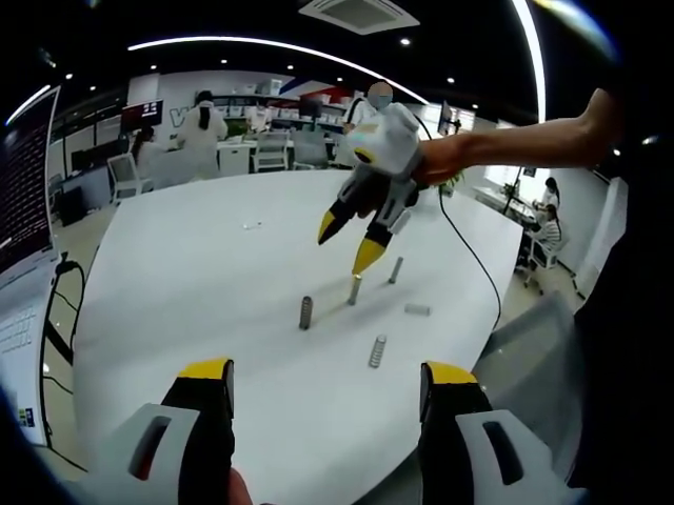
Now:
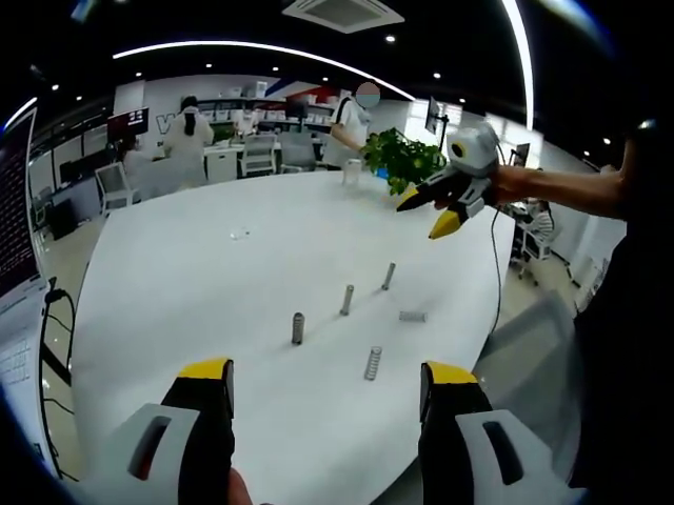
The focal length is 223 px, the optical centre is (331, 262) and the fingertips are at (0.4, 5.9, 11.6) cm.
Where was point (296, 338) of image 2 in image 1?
[304, 322]
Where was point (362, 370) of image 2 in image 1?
[367, 358]
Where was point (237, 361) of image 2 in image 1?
[238, 359]
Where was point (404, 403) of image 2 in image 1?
[405, 400]
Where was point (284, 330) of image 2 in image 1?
[292, 315]
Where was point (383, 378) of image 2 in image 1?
[386, 365]
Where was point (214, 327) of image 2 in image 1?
[222, 312]
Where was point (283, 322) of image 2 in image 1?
[292, 307]
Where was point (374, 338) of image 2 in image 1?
[379, 327]
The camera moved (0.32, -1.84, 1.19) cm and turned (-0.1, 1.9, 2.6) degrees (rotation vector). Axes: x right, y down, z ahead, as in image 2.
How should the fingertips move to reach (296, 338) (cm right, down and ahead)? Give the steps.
In image 1: (304, 322)
Lens distortion: too large to triangulate
Depth by eye: about 29.5 cm
Right of the camera: about -4.8 cm
Down from the camera: about 10.5 cm
From the fingertips = (right, down, depth) - fingertips = (-4.8, 10.5, 29.5) - (0.4, 5.9, 11.6) = (-5.2, 4.6, 17.9) cm
Between the fingers? no
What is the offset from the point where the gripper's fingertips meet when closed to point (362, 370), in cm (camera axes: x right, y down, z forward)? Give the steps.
In image 1: (367, 358)
Lens distortion: too large to triangulate
Depth by eye: about 27.8 cm
Right of the camera: about 4.3 cm
Down from the camera: about 14.8 cm
From the fingertips = (right, down, depth) - fingertips = (4.3, 14.8, 27.8) - (0.4, 5.9, 11.6) = (3.9, 8.9, 16.2) cm
Between the fingers? no
